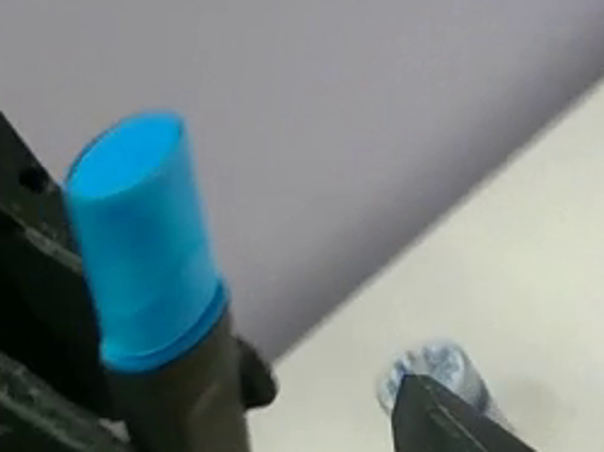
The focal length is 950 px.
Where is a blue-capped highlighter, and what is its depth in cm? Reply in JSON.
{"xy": [136, 211], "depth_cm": 13.7}
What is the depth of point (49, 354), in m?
0.202
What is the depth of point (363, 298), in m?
0.824
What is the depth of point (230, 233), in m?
0.827
